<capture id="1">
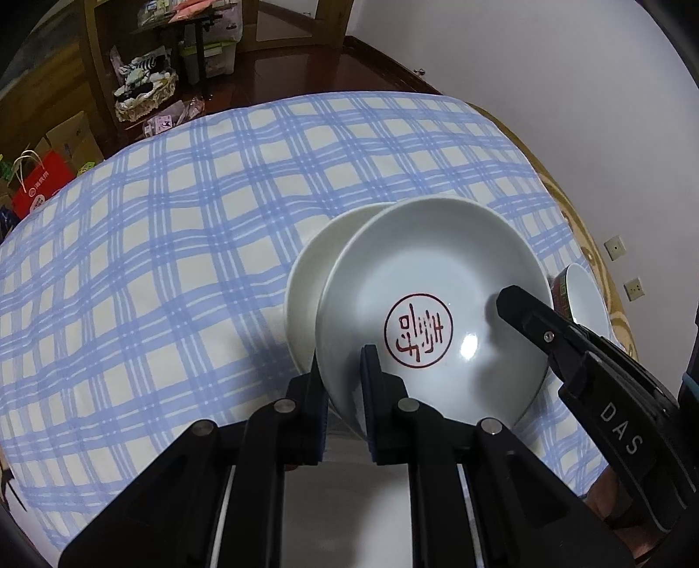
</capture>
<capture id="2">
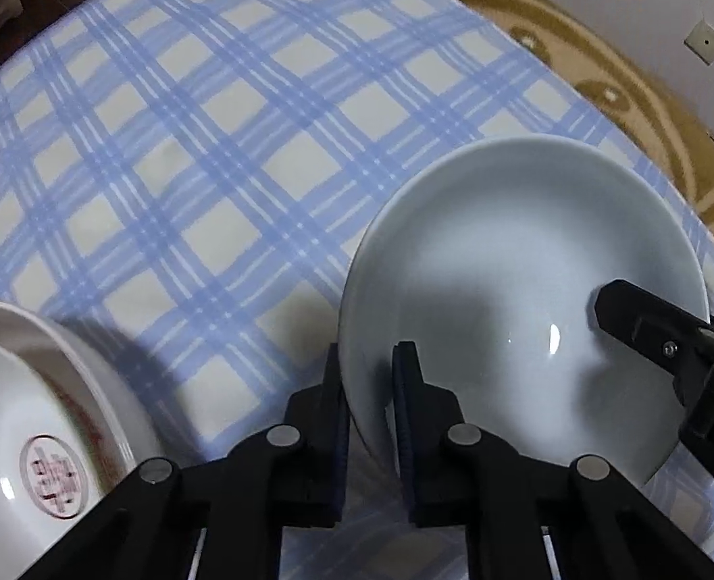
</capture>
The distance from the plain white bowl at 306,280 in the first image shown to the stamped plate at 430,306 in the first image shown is 0.069m.
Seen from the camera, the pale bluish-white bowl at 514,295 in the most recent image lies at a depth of 0.138m.
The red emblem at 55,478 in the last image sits 0.147m from the camera.
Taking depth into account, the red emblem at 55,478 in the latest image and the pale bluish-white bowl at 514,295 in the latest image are 0.221m apart.
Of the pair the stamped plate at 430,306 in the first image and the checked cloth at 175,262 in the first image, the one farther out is the checked cloth.
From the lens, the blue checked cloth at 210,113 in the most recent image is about 0.201m away.
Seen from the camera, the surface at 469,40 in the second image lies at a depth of 0.231m.
